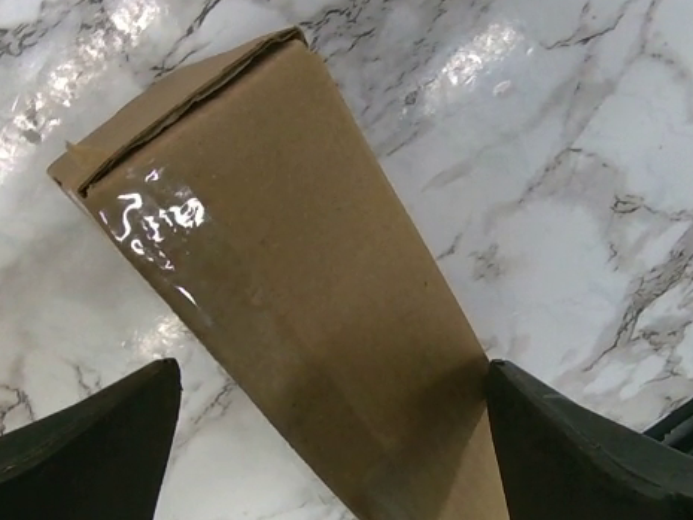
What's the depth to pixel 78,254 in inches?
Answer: 8.0
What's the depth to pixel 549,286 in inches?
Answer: 9.7
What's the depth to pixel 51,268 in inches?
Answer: 8.0
